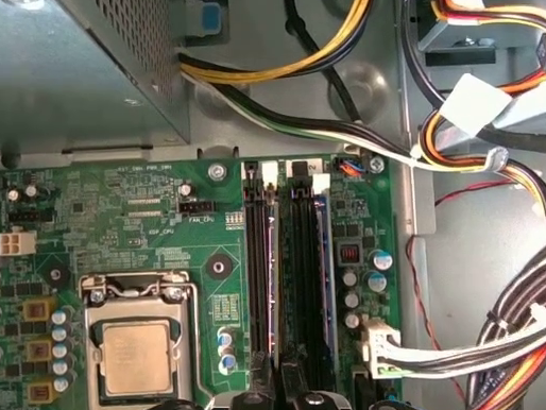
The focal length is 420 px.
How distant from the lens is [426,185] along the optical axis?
203 mm

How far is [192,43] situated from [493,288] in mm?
192

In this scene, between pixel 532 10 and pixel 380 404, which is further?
pixel 532 10

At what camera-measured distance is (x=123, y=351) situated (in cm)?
18.3

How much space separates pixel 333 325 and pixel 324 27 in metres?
0.142

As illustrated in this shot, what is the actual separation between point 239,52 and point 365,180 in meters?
0.087

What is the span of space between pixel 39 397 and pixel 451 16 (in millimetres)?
228

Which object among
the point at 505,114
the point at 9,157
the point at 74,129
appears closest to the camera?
the point at 505,114

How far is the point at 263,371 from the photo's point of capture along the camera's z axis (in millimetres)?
131

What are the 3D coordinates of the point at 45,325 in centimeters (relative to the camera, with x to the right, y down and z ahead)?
(-10.4, 5.5, 18.5)

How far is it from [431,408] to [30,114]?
0.708 ft

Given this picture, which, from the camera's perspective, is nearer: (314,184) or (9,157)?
(314,184)

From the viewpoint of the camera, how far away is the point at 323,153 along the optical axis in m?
0.200

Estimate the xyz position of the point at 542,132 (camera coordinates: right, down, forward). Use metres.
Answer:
(0.084, -0.023, 0.136)

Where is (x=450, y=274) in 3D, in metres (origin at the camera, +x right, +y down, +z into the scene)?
(0.088, 0.034, 0.212)

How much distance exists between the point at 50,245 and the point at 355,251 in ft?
0.457

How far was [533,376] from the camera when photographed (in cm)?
14.3

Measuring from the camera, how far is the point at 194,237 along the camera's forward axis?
0.192 m

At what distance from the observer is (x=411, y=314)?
204 mm

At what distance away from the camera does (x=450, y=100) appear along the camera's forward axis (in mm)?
128

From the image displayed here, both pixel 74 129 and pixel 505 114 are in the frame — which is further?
pixel 74 129

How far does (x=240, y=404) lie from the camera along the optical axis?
0.099m

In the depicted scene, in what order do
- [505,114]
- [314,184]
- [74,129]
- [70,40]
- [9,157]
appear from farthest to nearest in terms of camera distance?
1. [9,157]
2. [314,184]
3. [74,129]
4. [505,114]
5. [70,40]
